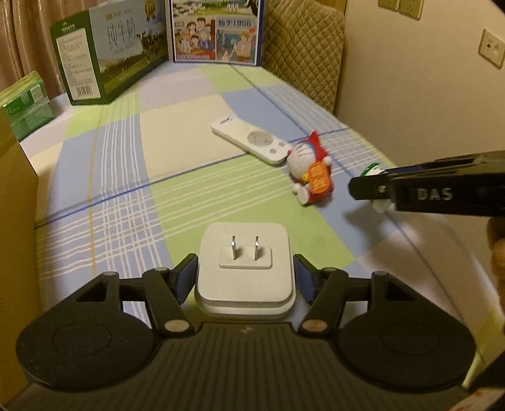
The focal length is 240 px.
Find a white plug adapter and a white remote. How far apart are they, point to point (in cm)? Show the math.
White plug adapter: at (244, 269), depth ≈ 12.8 cm
White remote: at (249, 140), depth ≈ 27.8 cm
Offset across the image ≈ 11.0 cm
Depth offset = 27.8 - 12.8 = 15.0 cm
Total distance = √(offset across the image² + depth offset²) = √(11.0² + 15.0²) = 18.6 cm
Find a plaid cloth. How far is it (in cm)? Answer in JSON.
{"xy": [126, 157], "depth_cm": 27.4}
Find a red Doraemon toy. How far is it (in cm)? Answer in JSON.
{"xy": [311, 172], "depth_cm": 21.9}
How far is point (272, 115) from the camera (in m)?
0.349
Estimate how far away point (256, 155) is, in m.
0.275
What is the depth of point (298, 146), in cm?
23.2
